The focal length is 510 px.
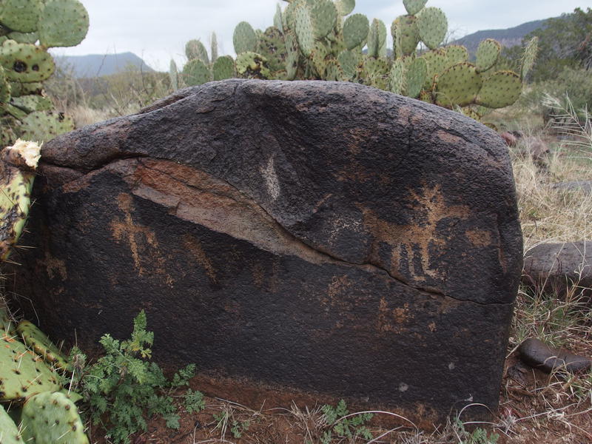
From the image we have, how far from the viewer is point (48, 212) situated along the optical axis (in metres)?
2.24

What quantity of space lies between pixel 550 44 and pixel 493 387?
16.0 meters

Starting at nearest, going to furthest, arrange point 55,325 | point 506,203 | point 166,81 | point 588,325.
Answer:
point 506,203, point 55,325, point 588,325, point 166,81

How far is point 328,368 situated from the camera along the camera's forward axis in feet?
7.20

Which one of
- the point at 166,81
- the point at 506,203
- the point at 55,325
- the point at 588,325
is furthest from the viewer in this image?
the point at 166,81

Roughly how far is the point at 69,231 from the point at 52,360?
56cm

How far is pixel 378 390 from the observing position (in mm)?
2189

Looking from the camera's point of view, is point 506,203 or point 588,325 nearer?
point 506,203

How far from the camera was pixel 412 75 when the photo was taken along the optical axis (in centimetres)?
456

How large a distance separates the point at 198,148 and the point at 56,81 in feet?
27.6

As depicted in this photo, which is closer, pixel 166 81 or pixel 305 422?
pixel 305 422

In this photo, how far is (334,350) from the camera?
2172 millimetres

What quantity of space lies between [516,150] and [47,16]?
500 cm

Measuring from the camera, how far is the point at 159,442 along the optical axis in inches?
82.0

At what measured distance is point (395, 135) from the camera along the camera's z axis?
187 centimetres

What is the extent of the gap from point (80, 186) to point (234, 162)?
687 millimetres

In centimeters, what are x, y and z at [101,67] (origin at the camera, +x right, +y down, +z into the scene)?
(-257, -204, 670)

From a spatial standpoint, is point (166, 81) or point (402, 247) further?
point (166, 81)

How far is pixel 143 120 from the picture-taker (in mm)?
2068

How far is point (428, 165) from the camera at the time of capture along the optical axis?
74.8 inches

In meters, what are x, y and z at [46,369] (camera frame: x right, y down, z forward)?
(-1.01, 0.60, 2.06)

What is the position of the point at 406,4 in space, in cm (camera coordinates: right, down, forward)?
(128, -250, 585)

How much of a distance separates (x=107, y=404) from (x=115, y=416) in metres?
0.07
